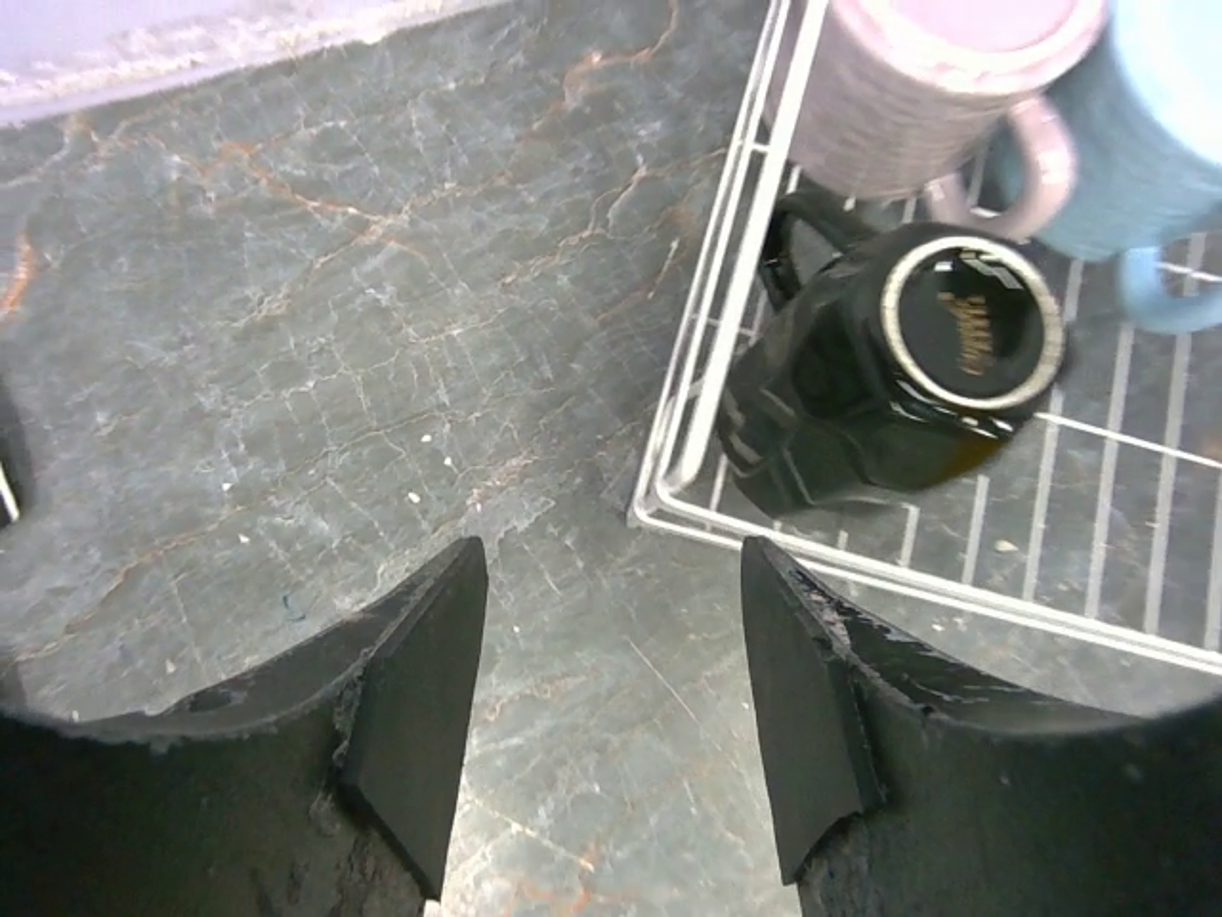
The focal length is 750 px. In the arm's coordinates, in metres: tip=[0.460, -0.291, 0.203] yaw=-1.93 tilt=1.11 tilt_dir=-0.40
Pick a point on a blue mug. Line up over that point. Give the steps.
Blue mug: at (1138, 106)
Spot straight below the gripper: (579, 596)
Error right in the picture ≈ 0.179 m
Error up in the picture ≈ 0.153 m
Picture right, in the arm's axes = (cos(yaw), sin(yaw)) = (cos(-1.93), sin(-1.93)) = (-0.352, -0.936)
Picture up, in the arm's axes = (-sin(yaw), cos(yaw)) = (0.936, -0.352)
Move = error right × picture right + error up × picture up = 0.179 × (-0.352, -0.936) + 0.153 × (0.936, -0.352) = (0.080, -0.221) m
Goal = tip + move = (0.460, -0.291) + (0.080, -0.221) = (0.540, -0.512) m
Length of the move = √(0.080² + (-0.221)²) = 0.235 m
Lined up already (within 0.02 m)? 0.235 ≥ 0.02, so no
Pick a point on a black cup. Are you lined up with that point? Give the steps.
Black cup: at (902, 363)
Spot straight below the gripper: (579, 596)
Error right in the picture ≈ 0.073 m
Error up in the picture ≈ 0.049 m
Picture right, in the arm's axes = (cos(yaw), sin(yaw)) = (cos(-1.93), sin(-1.93)) = (-0.352, -0.936)
Picture up, in the arm's axes = (-sin(yaw), cos(yaw)) = (0.936, -0.352)
Move = error right × picture right + error up × picture up = 0.073 × (-0.352, -0.936) + 0.049 × (0.936, -0.352) = (0.020, -0.086) m
Goal = tip + move = (0.460, -0.291) + (0.020, -0.086) = (0.480, -0.377) m
Length of the move = √(0.020² + (-0.086)²) = 0.088 m
Lined up (within 0.02 m)? 0.088 ≥ 0.02, so no
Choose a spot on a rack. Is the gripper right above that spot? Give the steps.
Rack: at (1083, 535)
Spot straight below the gripper: (579, 596)
Error right in the picture ≈ 0.235 m
Error up in the picture ≈ 0.027 m
Picture right, in the arm's axes = (cos(yaw), sin(yaw)) = (cos(-1.93), sin(-1.93)) = (-0.352, -0.936)
Picture up, in the arm's axes = (-sin(yaw), cos(yaw)) = (0.936, -0.352)
Move = error right × picture right + error up × picture up = 0.235 × (-0.352, -0.936) + 0.027 × (0.936, -0.352) = (-0.057, -0.229) m
Goal = tip + move = (0.460, -0.291) + (-0.057, -0.229) = (0.403, -0.520) m
Length of the move = √((-0.057)² + (-0.229)²) = 0.236 m
Lined up (within 0.02 m)? 0.236 ≥ 0.02, so no
